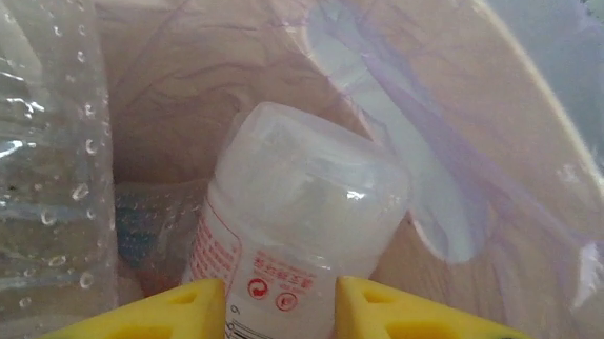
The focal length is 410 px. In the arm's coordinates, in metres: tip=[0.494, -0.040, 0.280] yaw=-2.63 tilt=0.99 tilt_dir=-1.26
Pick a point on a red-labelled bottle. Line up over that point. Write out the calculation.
Red-labelled bottle: pixel (299, 207)
Spot straight below the gripper: (259, 310)
Gap right in the image ≈ 0.006 m
Gap up in the image ≈ 0.022 m
Image right, in the arm's axes = (cos(yaw), sin(yaw)) = (cos(-2.63), sin(-2.63)) = (-0.872, -0.490)
Image up, in the arm's axes = (-sin(yaw), cos(yaw)) = (0.490, -0.872)
Move = gap right × image right + gap up × image up = 0.006 × (-0.872, -0.490) + 0.022 × (0.490, -0.872) = (0.006, -0.022) m
New position = tip + move = (0.494, -0.040) + (0.006, -0.022) = (0.500, -0.062) m
Distance to move = √(0.006² + (-0.022)²) = 0.023 m
Lined up already (within 0.02 m)? 0.023 ≥ 0.02, so no
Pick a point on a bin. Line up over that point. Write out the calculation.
Bin: pixel (520, 144)
Spot straight below the gripper: (259, 310)
Gap right in the image ≈ 0.057 m
Gap up in the image ≈ 0.036 m
Image right, in the arm's axes = (cos(yaw), sin(yaw)) = (cos(-2.63), sin(-2.63)) = (-0.872, -0.490)
Image up, in the arm's axes = (-sin(yaw), cos(yaw)) = (0.490, -0.872)
Move = gap right × image right + gap up × image up = 0.057 × (-0.872, -0.490) + 0.036 × (0.490, -0.872) = (-0.032, -0.059) m
New position = tip + move = (0.494, -0.040) + (-0.032, -0.059) = (0.462, -0.099) m
Distance to move = √((-0.032)² + (-0.059)²) = 0.067 m
Lined up already (within 0.02 m)? 0.067 ≥ 0.02, so no
